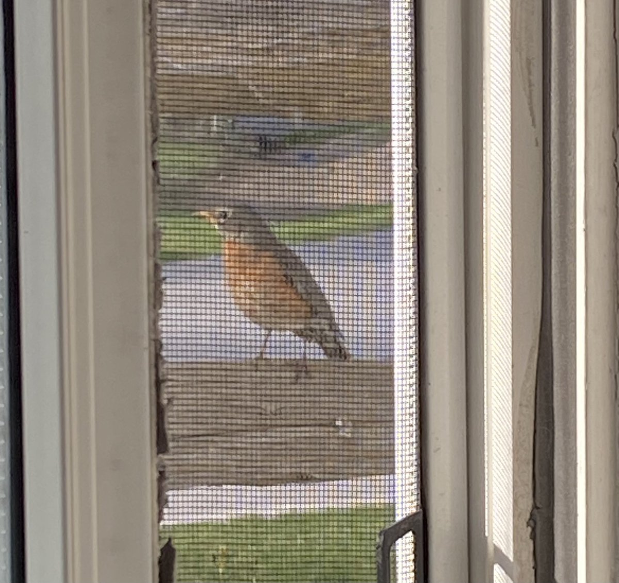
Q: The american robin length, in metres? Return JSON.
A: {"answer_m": 0.22}
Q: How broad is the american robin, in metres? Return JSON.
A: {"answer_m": 0.09}
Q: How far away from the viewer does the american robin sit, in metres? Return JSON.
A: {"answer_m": 1.47}
